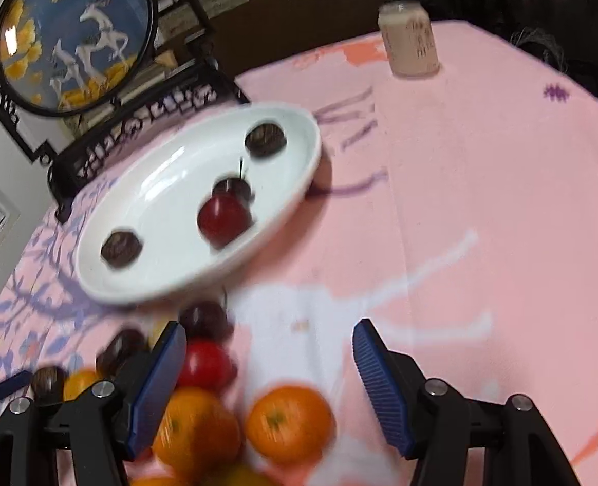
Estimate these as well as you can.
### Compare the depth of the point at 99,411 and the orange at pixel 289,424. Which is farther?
The orange at pixel 289,424

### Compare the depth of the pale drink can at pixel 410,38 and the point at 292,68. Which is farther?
The point at 292,68

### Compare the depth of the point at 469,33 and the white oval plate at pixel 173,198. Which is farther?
The point at 469,33

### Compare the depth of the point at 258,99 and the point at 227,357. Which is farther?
The point at 258,99

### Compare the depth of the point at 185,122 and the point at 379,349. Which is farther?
The point at 185,122

